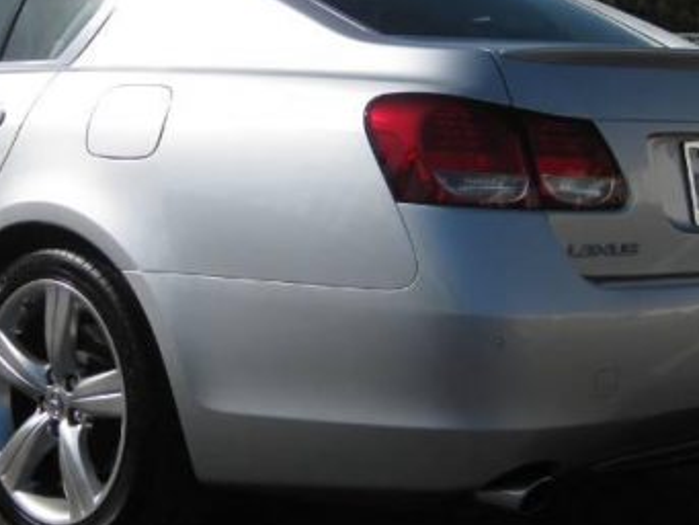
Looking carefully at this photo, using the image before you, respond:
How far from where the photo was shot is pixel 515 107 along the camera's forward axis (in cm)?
321

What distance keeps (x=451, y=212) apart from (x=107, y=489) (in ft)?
3.35

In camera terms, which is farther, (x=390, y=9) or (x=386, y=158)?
(x=390, y=9)

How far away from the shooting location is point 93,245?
3468mm

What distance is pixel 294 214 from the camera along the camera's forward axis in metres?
3.19

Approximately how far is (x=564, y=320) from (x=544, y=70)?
0.52 m

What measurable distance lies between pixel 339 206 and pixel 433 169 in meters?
0.20

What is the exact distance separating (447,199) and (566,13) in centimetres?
126

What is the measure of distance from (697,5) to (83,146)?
65766mm

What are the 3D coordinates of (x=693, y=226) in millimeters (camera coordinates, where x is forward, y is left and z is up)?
(3447, -718, 77)

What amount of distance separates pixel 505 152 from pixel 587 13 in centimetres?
126

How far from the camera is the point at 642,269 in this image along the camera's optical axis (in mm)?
3305

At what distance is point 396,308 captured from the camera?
3.08 meters

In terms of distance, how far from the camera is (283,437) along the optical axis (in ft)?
10.6

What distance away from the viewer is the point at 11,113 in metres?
3.73

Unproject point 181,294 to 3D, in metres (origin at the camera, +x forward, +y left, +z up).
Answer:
(3.31, 0.35, -0.07)

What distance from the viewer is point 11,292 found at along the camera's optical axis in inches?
144

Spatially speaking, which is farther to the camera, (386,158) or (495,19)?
(495,19)

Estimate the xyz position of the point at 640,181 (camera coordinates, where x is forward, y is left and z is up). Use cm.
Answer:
(335, -59, 17)

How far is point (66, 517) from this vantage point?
3.59 meters

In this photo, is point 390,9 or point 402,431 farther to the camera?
point 390,9
